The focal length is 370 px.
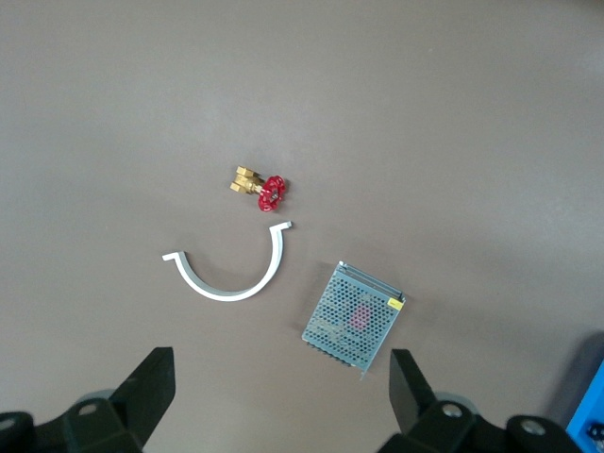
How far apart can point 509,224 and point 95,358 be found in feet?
2.208

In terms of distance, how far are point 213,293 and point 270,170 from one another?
0.201 metres

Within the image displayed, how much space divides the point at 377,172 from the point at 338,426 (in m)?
0.384

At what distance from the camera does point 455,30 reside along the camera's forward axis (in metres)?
0.466

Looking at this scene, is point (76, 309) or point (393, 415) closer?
point (393, 415)

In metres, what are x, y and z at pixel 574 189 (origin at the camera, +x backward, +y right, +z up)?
(-0.464, 0.345, 0.053)

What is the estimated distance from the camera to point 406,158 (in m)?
0.494

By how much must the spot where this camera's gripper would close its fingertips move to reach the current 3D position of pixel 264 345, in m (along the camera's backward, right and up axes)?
(-0.393, -0.051, -0.114)

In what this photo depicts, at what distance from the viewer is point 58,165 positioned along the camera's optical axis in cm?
58.0

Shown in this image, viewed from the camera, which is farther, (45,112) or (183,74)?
(45,112)

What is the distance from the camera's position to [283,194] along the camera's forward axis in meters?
0.524

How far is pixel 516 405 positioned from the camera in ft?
1.660

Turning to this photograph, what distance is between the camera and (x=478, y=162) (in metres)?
0.479

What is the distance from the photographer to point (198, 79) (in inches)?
20.78

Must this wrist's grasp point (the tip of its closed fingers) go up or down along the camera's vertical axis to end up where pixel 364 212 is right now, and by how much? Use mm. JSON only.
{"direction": "up", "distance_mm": 87}

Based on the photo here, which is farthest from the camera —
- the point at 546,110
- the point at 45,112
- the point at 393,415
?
the point at 45,112

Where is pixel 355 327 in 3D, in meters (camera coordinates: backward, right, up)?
(-0.492, 0.068, -0.130)

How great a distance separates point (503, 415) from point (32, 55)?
885 millimetres

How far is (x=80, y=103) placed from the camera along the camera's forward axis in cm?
56.2

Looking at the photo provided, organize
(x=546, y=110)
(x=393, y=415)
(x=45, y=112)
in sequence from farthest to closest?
1. (x=45, y=112)
2. (x=393, y=415)
3. (x=546, y=110)

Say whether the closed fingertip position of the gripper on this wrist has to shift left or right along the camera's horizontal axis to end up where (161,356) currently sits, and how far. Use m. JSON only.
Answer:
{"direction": "left", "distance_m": 0.045}

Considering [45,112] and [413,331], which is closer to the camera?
[413,331]

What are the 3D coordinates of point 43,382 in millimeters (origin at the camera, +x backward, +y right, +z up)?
(-631, -455, -265)

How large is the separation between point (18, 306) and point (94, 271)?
16.6 cm

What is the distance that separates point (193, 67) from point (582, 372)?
2.246 ft

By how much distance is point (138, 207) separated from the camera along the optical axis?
566 millimetres

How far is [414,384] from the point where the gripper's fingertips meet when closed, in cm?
6.5
